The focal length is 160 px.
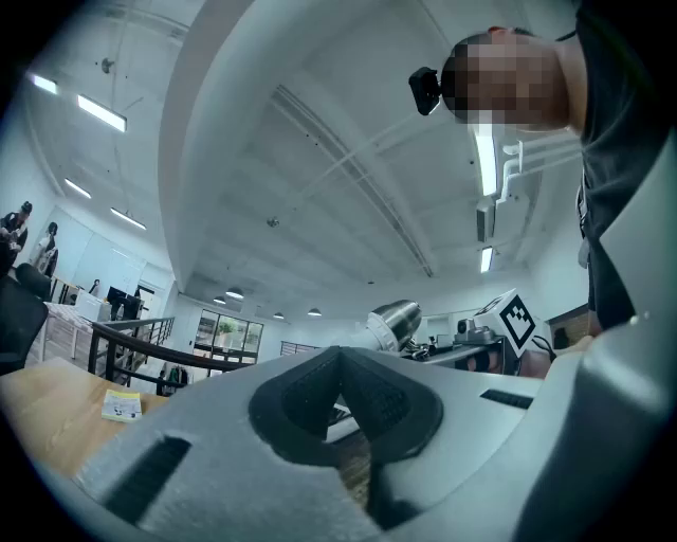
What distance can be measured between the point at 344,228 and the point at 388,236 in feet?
3.767

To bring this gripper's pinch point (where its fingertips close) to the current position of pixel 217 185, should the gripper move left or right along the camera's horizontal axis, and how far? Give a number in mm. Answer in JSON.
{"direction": "left", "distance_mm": 2423}

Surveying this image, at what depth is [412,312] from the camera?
0.715 ft

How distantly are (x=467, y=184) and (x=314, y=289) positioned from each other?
22.492ft

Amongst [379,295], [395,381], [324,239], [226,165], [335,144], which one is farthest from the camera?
[379,295]

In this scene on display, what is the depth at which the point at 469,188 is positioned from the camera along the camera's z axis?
7.260 ft

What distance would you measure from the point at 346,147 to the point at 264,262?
4.846 meters

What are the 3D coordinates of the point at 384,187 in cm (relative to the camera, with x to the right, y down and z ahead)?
(73.0, -129.7, 234.5)

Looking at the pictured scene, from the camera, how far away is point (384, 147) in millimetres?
1884

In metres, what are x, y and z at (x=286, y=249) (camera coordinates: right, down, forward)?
(-1.634, -0.607, 4.791)

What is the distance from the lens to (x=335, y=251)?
471.2 cm

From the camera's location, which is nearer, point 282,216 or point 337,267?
point 282,216

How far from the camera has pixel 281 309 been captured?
8522 millimetres

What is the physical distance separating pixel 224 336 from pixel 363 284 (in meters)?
7.604

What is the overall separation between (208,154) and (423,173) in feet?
11.199

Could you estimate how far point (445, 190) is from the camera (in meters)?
2.391

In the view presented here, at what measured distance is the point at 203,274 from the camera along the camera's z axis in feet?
21.146

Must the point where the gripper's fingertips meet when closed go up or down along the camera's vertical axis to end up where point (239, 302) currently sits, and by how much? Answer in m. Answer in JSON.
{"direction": "down", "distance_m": 1.666}

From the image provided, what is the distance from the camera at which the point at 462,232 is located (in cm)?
324.9

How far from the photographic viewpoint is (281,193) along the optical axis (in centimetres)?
291.9

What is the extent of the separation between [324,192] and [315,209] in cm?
50.6

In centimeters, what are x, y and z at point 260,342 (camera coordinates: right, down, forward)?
(-410.8, 388.3, 748.4)

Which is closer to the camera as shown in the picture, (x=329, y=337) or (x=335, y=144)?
(x=335, y=144)

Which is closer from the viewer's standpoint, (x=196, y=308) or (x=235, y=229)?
(x=235, y=229)

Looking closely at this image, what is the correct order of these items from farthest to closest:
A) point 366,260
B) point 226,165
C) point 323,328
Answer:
point 323,328 → point 366,260 → point 226,165

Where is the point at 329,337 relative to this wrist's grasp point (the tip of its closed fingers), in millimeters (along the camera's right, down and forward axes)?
(-413, 2911, 6476)

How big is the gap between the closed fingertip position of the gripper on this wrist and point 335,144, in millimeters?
2321
